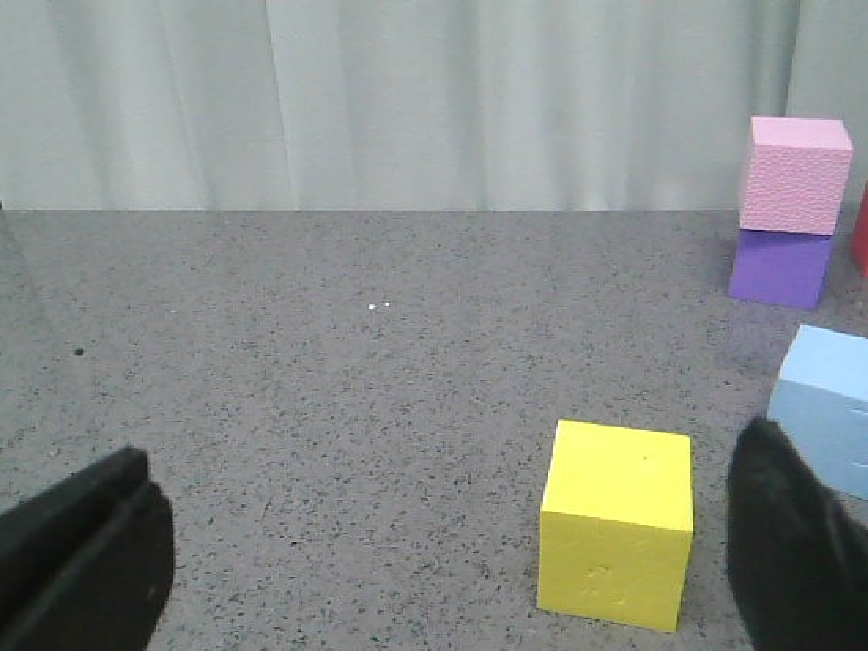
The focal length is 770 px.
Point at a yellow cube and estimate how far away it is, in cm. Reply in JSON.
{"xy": [616, 508], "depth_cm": 31.2}
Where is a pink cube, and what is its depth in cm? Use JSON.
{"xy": [799, 161], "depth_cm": 50.2}
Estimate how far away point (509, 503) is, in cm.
40.3
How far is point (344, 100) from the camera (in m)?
0.684
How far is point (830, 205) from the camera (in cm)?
51.1
